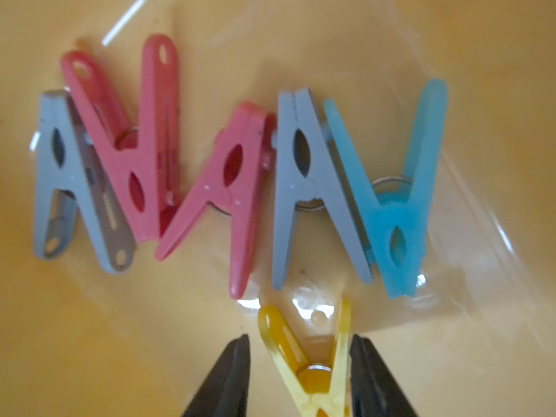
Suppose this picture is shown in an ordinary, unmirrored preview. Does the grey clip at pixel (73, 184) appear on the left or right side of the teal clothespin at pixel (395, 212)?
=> left
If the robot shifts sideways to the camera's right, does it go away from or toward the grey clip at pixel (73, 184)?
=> away from
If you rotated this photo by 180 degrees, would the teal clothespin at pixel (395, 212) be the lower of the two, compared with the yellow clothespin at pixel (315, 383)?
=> yes
